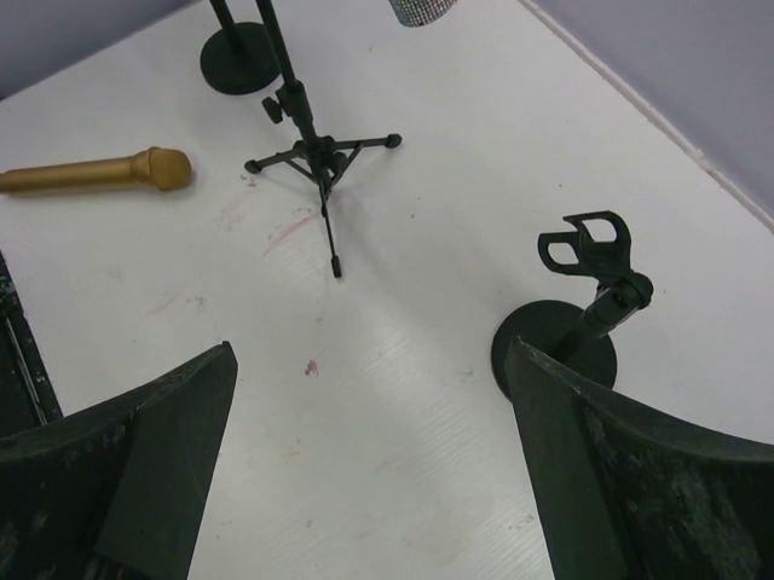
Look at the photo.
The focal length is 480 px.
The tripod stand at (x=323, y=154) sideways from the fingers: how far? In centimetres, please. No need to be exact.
6 cm left
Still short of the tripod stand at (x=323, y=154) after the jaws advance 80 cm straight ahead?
No
